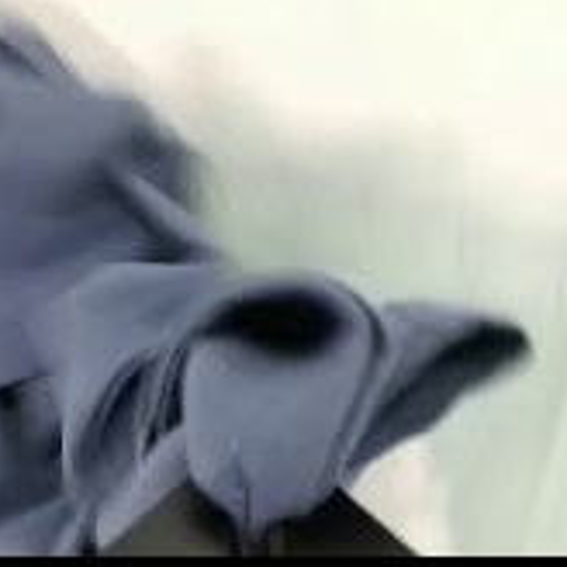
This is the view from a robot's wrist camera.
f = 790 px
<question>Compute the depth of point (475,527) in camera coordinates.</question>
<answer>11.1 inches</answer>
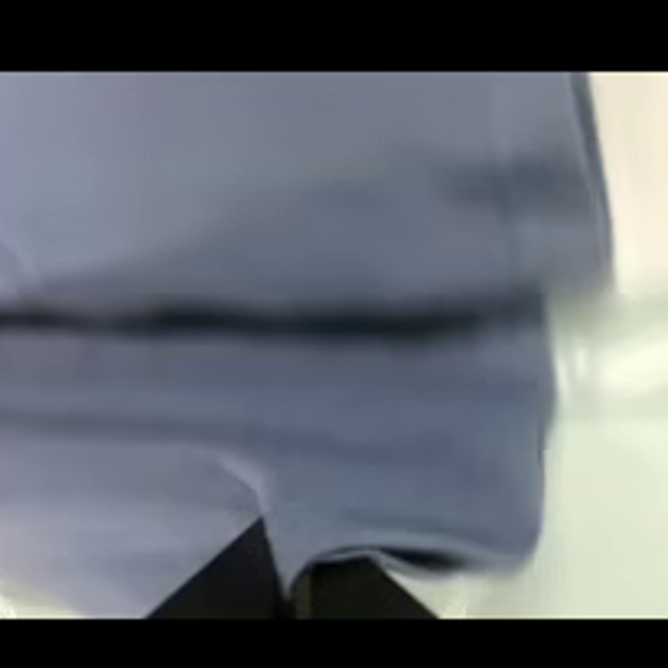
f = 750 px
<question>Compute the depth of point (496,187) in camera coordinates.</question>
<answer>8.3 inches</answer>
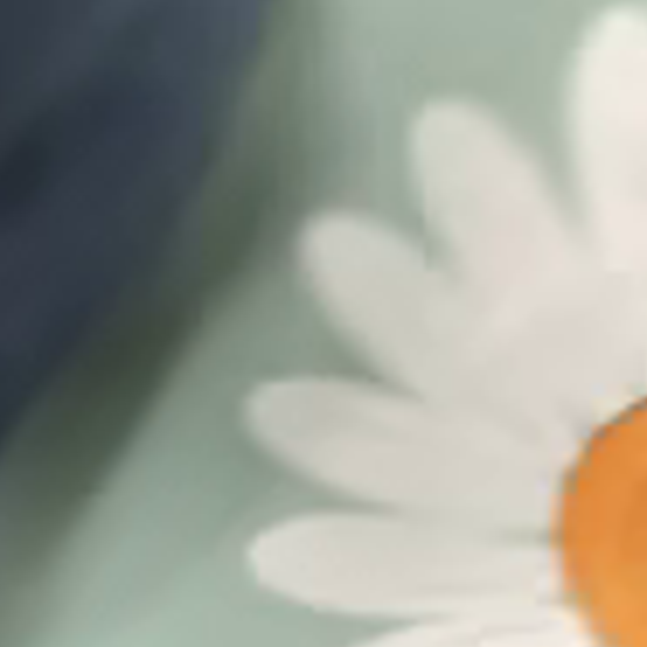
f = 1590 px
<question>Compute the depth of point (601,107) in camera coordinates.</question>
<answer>7.4 inches</answer>
